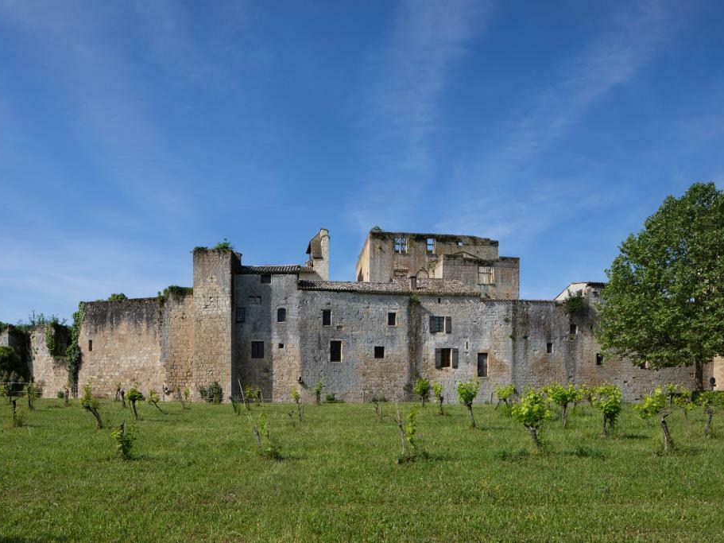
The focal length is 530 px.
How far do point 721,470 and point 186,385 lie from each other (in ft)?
98.1

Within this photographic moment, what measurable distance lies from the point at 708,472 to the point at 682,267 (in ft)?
64.2

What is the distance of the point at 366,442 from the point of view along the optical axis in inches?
617

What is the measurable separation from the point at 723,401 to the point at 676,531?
16821mm

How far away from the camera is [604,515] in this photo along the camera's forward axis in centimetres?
915

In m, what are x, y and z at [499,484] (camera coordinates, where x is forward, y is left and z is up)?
(10.86, -2.78, -4.33)

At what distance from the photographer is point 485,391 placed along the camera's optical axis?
3768cm

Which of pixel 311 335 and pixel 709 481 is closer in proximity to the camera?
pixel 709 481

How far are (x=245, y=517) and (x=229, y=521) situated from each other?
28cm

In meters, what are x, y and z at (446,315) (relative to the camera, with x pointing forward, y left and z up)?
(37.79, -5.94, -3.11)

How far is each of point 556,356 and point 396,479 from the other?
3023 centimetres

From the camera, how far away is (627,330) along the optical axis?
30.3m

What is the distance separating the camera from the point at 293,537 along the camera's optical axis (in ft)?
26.4

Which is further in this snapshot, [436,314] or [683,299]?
[436,314]

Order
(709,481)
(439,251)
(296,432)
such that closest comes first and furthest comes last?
1. (709,481)
2. (296,432)
3. (439,251)

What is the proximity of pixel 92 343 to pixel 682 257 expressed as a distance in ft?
124

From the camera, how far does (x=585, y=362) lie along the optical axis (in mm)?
38777

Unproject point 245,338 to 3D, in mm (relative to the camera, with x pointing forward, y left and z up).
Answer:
(35624, 7859, -4519)

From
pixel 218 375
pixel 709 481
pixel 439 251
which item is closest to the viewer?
pixel 709 481

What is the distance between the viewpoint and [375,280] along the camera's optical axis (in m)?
45.4

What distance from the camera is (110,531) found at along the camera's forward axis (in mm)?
8251

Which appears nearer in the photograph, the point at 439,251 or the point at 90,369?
the point at 90,369

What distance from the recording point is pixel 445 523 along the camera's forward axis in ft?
28.3
